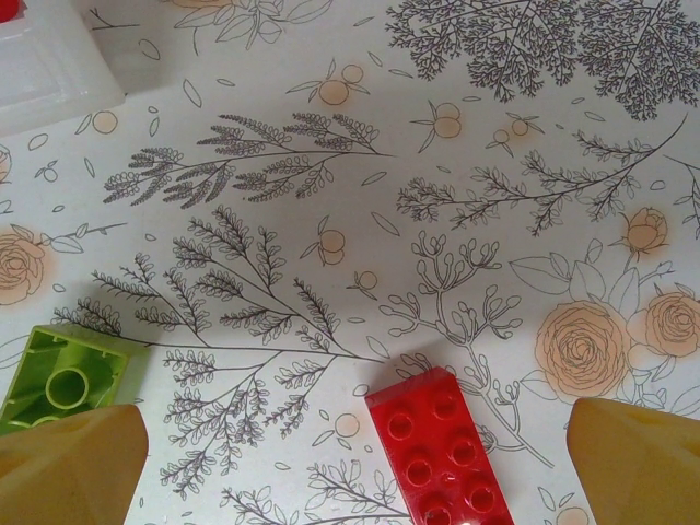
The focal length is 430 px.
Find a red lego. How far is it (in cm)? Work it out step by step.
Position in the image: (429, 436)
Endpoints: (396, 477), (480, 443)
Size in pixels = √((480 − 396)² + (477 − 443)²) = 91 px
Physical size ≈ 3.0 cm
Depth = focal length × physical size ÷ size in pixels = 430 × 3.0 ÷ 91 = 14.2 cm
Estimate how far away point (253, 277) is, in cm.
16.2
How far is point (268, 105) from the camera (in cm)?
16.9
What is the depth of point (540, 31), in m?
0.180
